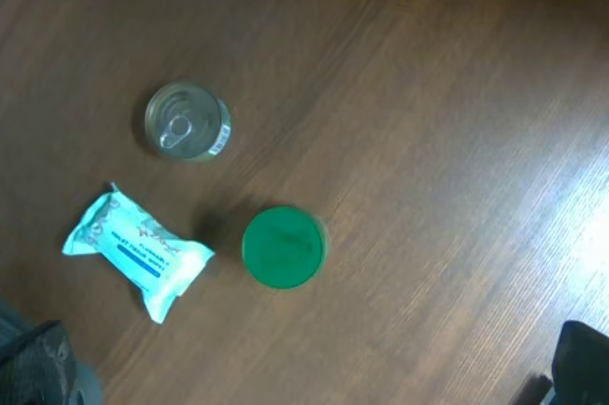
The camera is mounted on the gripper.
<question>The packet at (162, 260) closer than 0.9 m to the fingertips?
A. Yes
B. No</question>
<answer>A</answer>
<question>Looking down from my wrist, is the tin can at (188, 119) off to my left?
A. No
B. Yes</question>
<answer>B</answer>
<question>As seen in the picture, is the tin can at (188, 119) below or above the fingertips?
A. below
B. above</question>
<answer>B</answer>
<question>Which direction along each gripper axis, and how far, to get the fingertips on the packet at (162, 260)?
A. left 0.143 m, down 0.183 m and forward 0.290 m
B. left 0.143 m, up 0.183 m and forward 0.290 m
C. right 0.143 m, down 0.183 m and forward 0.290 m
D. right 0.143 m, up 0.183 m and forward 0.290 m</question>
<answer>A</answer>
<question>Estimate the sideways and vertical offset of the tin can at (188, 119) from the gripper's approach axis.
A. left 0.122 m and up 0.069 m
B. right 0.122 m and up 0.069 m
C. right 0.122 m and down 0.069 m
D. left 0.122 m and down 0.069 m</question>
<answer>D</answer>
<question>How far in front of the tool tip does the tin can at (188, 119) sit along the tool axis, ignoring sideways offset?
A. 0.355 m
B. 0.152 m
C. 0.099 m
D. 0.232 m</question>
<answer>A</answer>
